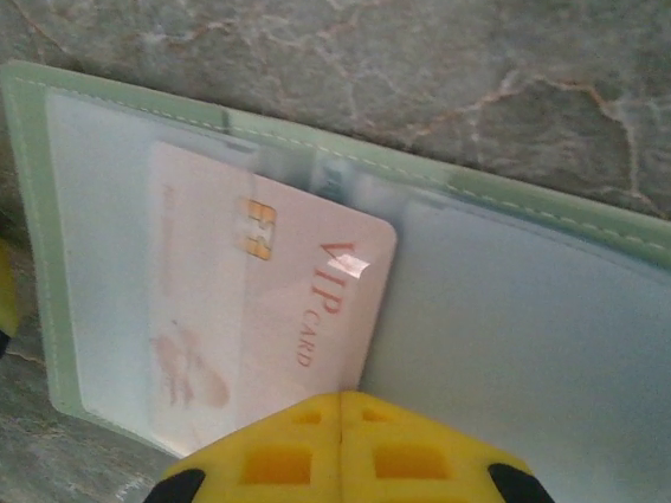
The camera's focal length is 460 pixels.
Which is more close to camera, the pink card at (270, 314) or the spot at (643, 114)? The spot at (643, 114)
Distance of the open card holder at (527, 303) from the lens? 8 cm
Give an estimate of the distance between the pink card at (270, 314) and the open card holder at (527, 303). 5 cm
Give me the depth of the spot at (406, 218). 8 cm
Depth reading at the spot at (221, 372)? 12 cm
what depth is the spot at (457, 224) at 8 cm
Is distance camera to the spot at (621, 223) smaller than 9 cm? Yes
